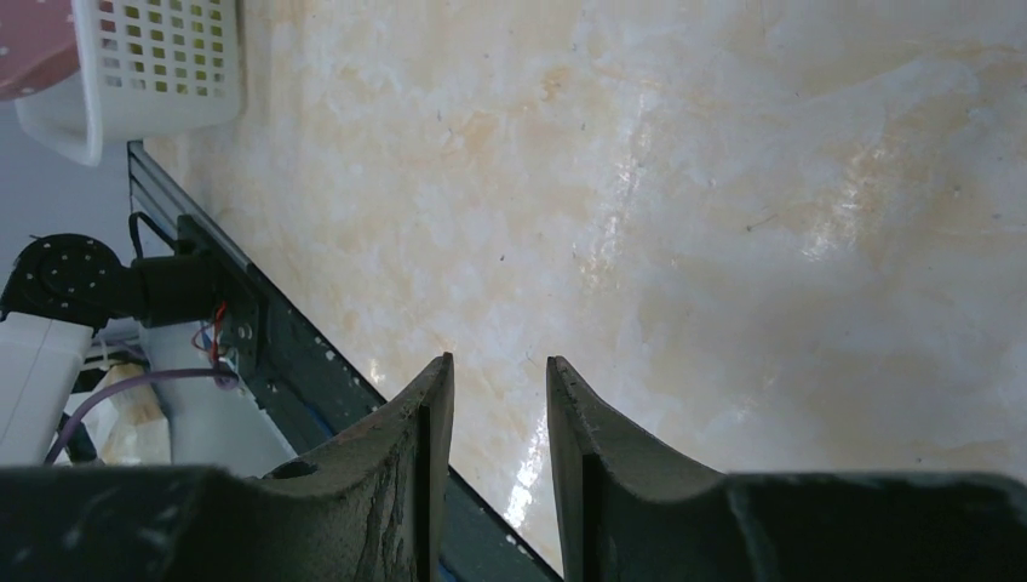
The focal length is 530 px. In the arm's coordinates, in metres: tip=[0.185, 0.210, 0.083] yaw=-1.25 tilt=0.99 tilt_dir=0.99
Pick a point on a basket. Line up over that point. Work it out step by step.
Basket: pixel (155, 81)
Spot straight below the gripper: (632, 327)
Error right in the picture ~ -0.312 m
Error up in the picture ~ 0.127 m
Picture right, in the arm's axes = (cos(yaw), sin(yaw)) = (cos(-1.25), sin(-1.25)) = (0.315, -0.949)
Picture up, in the arm's axes = (-sin(yaw), cos(yaw)) = (0.949, 0.315)
Move = error right * picture right + error up * picture up = -0.312 * (0.315, -0.949) + 0.127 * (0.949, 0.315) = (0.022, 0.336) m
New position = tip + move = (0.185, 0.210) + (0.022, 0.336) = (0.207, 0.546) m
Distance to move = sqrt(0.022**2 + 0.336**2) = 0.337 m
Lined up to begin with (within 0.02 m)? 0.337 >= 0.02, so no
